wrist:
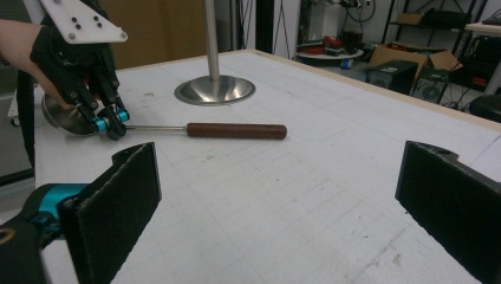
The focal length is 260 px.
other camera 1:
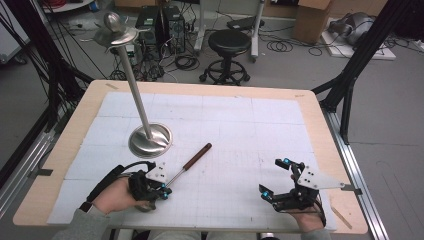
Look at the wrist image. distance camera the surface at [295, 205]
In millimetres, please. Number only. 228
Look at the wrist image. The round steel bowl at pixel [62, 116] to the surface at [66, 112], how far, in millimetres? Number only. 8
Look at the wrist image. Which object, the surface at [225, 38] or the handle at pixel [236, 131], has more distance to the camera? surface at [225, 38]
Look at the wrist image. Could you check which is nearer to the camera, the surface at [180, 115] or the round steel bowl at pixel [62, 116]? round steel bowl at pixel [62, 116]
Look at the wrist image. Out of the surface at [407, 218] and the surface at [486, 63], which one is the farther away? surface at [486, 63]
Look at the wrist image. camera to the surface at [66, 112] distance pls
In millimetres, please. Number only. 320
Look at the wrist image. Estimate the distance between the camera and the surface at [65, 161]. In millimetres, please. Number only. 287
